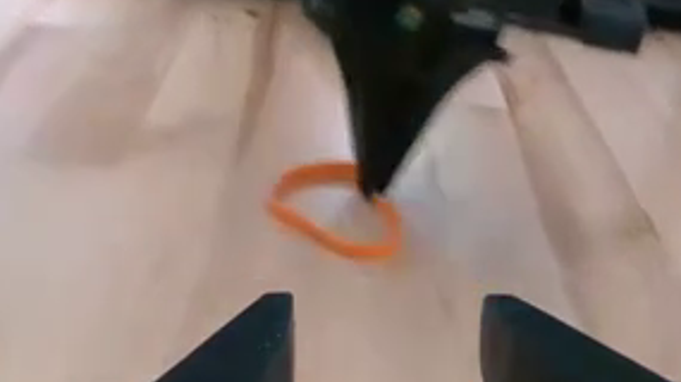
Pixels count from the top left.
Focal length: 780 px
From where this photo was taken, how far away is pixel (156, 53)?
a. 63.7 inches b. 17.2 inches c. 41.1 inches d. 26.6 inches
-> b
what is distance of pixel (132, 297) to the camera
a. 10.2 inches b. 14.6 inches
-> a
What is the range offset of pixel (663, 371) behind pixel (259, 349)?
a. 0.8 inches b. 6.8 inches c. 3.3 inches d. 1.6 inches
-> b
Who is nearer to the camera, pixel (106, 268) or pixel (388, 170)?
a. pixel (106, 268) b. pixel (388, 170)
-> a
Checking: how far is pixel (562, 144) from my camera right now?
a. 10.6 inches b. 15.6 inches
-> b
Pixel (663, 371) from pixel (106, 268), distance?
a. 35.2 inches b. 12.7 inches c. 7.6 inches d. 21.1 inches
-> c
